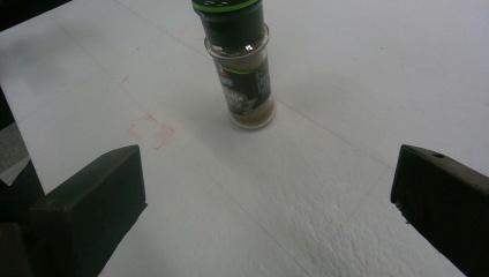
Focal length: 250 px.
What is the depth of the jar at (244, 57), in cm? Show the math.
Physical size ~ 3.4 cm
Endpoints: (216, 67), (266, 51)
Size in pixels = sqrt((266 - 216)**2 + (67 - 51)**2) = 52 px
Distance from the camera = focal length * physical size / size in pixels = 250 * 3.4 / 52 = 16.3 cm
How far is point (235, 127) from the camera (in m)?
0.22
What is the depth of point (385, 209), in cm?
16.0
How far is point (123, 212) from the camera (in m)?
0.07
